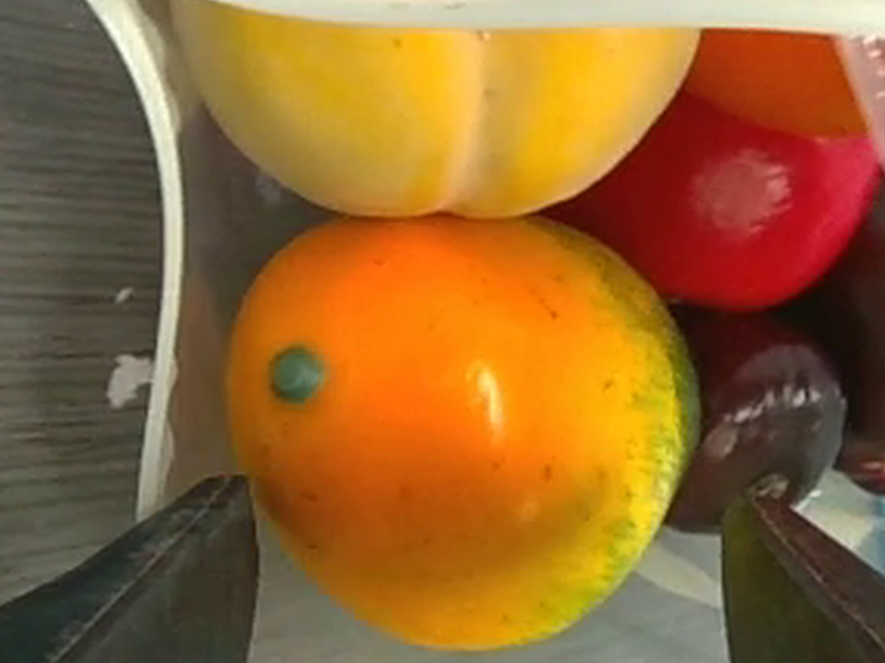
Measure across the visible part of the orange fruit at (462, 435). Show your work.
True span ≈ 5.3 cm
Edge pixels: (462, 220), (462, 649)
Apparent span = 649 − 220 = 429 px
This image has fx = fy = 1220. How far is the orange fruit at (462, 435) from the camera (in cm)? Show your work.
Distance from the camera = focal length × true span ÷ apparent span = 1220 × 5.3 ÷ 429 = 15.1 cm
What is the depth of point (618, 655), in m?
0.282
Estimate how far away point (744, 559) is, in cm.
13.7
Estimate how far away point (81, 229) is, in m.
0.181
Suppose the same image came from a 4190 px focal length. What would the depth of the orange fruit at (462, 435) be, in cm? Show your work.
Distance from the camera = focal length × true span ÷ apparent span = 4190 × 5.3 ÷ 429 = 51.8 cm
